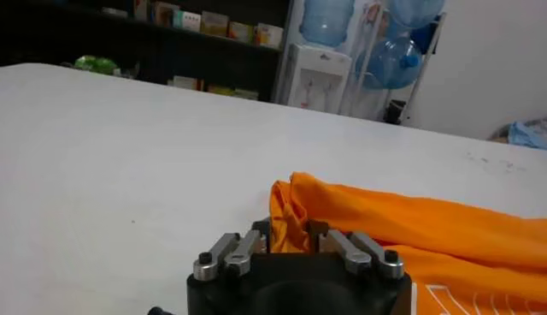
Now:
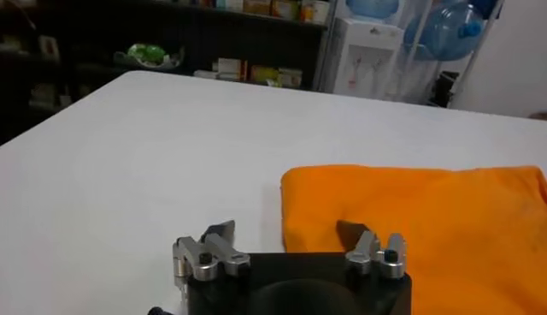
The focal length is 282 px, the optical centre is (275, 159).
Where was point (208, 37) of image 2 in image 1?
[165, 54]
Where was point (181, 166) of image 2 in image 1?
[26, 147]
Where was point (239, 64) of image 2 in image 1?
[195, 83]
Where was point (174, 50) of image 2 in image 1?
[130, 66]
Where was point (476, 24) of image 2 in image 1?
[414, 56]
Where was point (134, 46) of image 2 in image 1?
[83, 58]
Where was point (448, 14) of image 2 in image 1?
[391, 46]
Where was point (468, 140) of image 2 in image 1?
[374, 145]
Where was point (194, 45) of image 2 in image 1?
[150, 62]
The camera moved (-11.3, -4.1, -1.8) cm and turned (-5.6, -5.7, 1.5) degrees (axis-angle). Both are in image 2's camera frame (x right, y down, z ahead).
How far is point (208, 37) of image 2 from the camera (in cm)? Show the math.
In image 1: (165, 54)
Lens distortion: small
Without the rotation = (165, 54) rotated by (5.6, 5.7, -1.5) degrees = (189, 28)
Shift in x = 189 - 208 = -19 px
Pixels from centre = 189 - 275 = -86 px
Depth = (focal length * move right - pixels from centre * move ahead) / shift = (282 * (-11.3) - (-86) * (-1.8)) / (-19) = (-3186.6 - 154.8) / (-19) = -3341.4 / (-19) = 175.9 cm
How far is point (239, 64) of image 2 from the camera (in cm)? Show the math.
In image 1: (195, 83)
Lens distortion: small
Without the rotation = (195, 83) rotated by (5.6, 5.7, -1.5) degrees = (220, 57)
Shift in x = 220 - 239 = -19 px
Pixels from centre = 220 - 275 = -55 px
Depth = (focal length * move right - pixels from centre * move ahead) / shift = (282 * (-11.3) - (-55) * (-1.8)) / (-19) = (-3186.6 - 99) / (-19) = -3285.6 / (-19) = 172.9 cm
